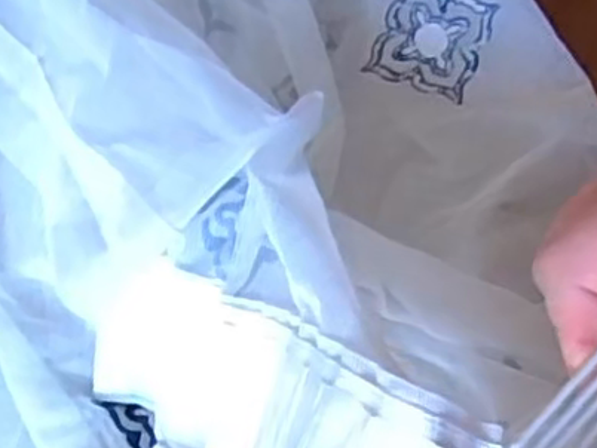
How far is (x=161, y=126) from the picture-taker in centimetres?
35.0

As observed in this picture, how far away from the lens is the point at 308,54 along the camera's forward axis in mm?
430

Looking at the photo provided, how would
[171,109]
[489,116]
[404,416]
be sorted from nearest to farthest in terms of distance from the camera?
[404,416]
[171,109]
[489,116]

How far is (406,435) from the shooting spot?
23.1 cm

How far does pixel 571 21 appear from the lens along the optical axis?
1.734ft

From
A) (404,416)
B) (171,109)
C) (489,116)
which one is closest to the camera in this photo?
(404,416)

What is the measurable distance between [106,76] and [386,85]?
132mm

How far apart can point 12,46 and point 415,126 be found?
197 millimetres

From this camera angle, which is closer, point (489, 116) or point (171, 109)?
point (171, 109)

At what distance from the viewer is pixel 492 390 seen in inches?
12.22

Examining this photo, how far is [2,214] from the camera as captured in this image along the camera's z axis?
452mm

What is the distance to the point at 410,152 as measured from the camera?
42.4 cm

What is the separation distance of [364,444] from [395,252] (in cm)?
10.1

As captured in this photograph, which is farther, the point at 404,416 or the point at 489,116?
the point at 489,116

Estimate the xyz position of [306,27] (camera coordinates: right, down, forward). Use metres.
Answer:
(0.004, -0.091, 0.430)

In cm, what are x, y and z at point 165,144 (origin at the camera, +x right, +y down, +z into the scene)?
(-4.9, -2.9, 34.6)

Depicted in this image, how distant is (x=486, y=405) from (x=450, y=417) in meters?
0.085

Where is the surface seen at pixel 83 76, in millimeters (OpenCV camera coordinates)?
(-87, -60, 379)

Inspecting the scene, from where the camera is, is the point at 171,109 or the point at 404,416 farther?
the point at 171,109

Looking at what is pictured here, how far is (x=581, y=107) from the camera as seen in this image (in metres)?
0.396

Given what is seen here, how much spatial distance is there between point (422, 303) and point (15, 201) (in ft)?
0.743

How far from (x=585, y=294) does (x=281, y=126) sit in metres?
0.142

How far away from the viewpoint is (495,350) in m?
0.307
